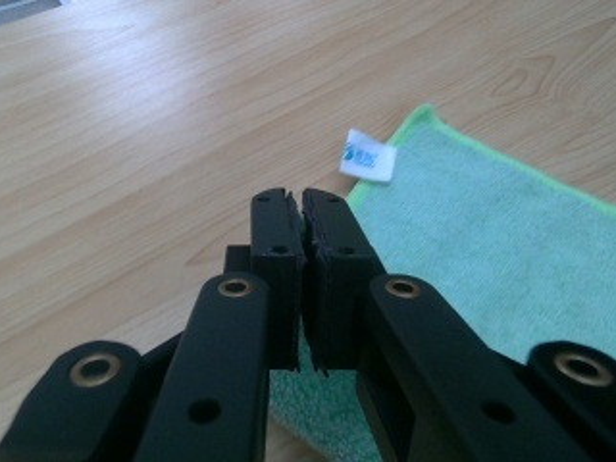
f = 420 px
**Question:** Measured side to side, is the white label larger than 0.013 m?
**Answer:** Yep

